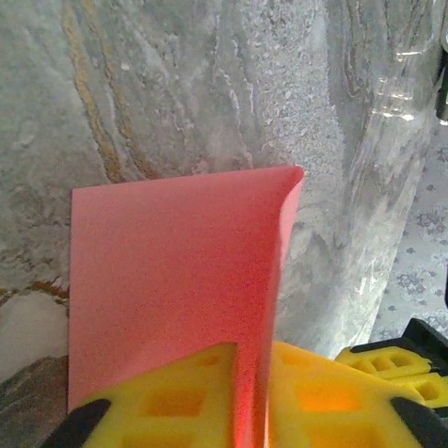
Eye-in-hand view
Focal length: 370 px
| the sheet at pixel (173,279) relative to gripper (cm) | left by 2 / up by 2 / forward by 1 |
